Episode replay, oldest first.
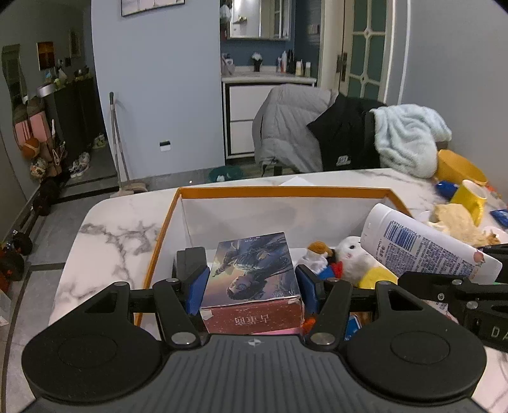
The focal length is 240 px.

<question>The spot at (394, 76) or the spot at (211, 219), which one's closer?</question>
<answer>The spot at (211, 219)</answer>
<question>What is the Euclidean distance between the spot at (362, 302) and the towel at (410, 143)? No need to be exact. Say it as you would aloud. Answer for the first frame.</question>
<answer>Six hundred seventy-eight millimetres</answer>
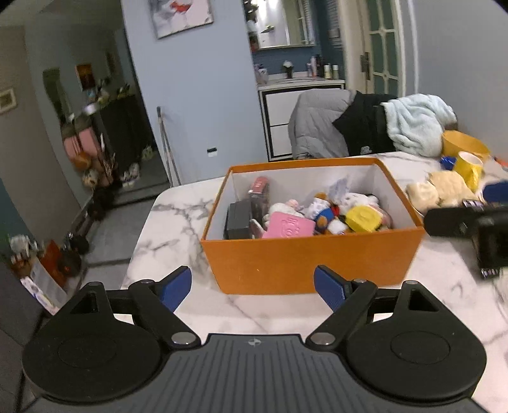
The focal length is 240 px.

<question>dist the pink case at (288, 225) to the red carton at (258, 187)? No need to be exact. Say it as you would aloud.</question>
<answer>One hundred ten millimetres</answer>
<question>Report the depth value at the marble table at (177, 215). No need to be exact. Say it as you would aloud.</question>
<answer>Five hundred fifty-five millimetres</answer>
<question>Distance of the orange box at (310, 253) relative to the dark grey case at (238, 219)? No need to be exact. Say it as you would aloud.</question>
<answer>One hundred forty-four millimetres</answer>
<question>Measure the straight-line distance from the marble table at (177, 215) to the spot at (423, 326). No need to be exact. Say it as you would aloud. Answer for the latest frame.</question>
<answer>Five hundred fifty-five millimetres</answer>
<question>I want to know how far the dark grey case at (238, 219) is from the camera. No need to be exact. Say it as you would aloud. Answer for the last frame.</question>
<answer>Three hundred eighty-three millimetres</answer>
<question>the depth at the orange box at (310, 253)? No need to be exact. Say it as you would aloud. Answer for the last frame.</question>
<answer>Two hundred eighty-two millimetres</answer>
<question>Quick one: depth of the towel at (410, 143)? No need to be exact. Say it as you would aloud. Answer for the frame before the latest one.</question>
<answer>Five hundred sixty-eight millimetres</answer>
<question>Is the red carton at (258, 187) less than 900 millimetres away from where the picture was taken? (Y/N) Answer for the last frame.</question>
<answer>Y</answer>
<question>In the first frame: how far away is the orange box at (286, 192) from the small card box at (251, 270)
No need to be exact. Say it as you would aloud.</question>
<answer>One hundred seventy-six millimetres</answer>
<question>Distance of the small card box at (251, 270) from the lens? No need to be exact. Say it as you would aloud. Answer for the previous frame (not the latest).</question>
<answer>One hundred thirty-eight millimetres</answer>
